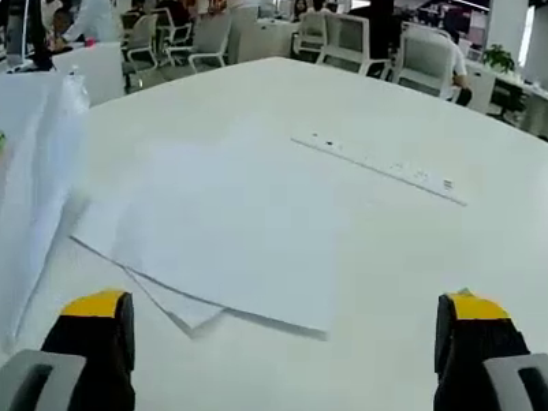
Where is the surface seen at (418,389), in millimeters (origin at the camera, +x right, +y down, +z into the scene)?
(104, 142, 162)

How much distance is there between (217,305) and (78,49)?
213.7 centimetres

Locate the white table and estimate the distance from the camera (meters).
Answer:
(448,247), 0.277 meters

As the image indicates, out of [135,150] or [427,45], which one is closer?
[135,150]

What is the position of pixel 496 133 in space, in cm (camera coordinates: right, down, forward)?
(60.1, -17.5, 58.7)

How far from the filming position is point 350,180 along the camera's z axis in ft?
1.225

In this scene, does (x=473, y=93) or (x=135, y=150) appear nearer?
(x=135, y=150)

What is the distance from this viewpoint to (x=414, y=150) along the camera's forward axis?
0.459 meters

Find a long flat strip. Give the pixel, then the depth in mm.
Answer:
(383, 165), 408 mm

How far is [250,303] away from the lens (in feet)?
0.738

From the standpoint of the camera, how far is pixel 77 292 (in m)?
0.208

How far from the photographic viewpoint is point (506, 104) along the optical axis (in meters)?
2.724

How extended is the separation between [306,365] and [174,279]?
0.429 feet

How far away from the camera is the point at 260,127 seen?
49.0 cm

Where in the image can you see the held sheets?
[11, 200]

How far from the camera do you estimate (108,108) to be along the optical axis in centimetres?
54.9

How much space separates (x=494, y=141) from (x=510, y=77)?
272.7 cm

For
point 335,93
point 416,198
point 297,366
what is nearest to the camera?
point 297,366

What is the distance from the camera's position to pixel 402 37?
1.882 meters

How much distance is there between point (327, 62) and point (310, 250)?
234.4cm
